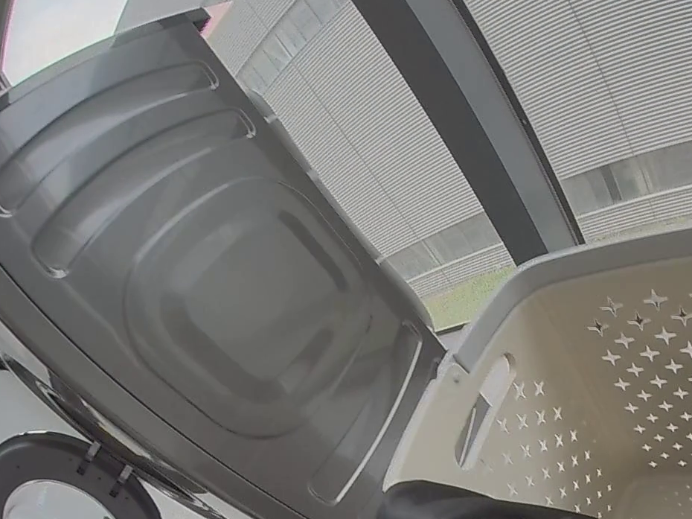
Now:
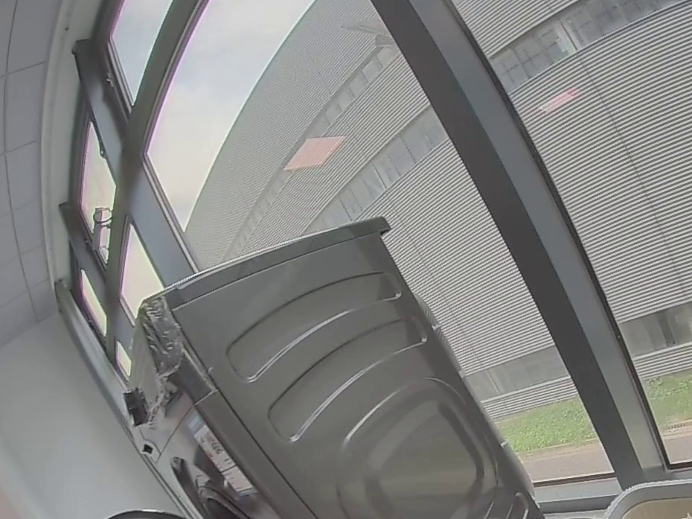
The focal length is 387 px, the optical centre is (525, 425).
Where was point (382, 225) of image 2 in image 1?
[199, 16]
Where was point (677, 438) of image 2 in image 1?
hidden
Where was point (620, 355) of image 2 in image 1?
[527, 145]
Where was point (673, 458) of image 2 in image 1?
hidden
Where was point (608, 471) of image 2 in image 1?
hidden
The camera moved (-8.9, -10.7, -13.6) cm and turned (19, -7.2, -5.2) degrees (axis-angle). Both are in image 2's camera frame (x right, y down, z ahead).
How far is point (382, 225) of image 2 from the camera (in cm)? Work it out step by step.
Same point in image 1: (199, 16)
Lens distortion: too large to triangulate
Estimated depth ≈ 57.3 cm
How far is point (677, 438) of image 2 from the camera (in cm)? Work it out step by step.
Same point in image 1: hidden, so can't triangulate
Estimated depth ≈ 89.7 cm
